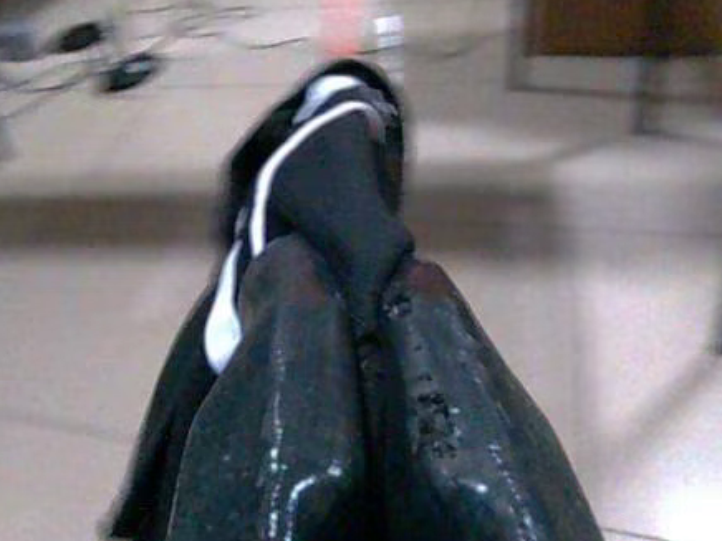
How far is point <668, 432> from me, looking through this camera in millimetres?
868 mm
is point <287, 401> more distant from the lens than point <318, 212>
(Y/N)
N
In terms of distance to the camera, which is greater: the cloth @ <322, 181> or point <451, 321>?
The cloth @ <322, 181>
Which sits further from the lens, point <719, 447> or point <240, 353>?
Point <719, 447>
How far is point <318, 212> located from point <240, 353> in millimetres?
37 mm
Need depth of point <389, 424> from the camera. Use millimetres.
64 mm
